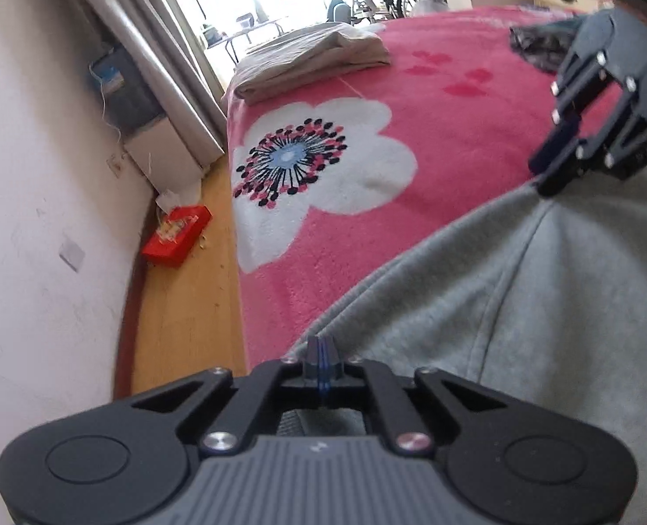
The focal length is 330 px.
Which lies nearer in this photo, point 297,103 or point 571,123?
point 571,123

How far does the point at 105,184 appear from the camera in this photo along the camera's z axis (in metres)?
1.002

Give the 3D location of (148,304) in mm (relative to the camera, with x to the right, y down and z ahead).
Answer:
(-590, 140, 988)

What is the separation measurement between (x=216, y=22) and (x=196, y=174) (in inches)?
44.93

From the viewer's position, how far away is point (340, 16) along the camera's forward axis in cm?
179.0

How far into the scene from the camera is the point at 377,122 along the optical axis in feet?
0.999

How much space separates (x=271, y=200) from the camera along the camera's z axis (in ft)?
0.937

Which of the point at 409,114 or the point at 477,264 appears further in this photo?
the point at 409,114

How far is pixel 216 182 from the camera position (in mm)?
1320

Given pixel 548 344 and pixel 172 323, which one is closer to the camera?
pixel 548 344

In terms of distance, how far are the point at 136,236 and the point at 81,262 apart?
344 mm

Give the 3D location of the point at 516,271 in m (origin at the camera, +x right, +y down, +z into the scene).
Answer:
(0.108, 0.004, 0.160)

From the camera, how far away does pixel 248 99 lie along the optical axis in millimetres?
439

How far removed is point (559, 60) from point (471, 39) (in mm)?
168

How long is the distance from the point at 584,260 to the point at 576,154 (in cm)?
7.2

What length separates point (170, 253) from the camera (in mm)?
1025

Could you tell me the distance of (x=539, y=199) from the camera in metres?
0.182
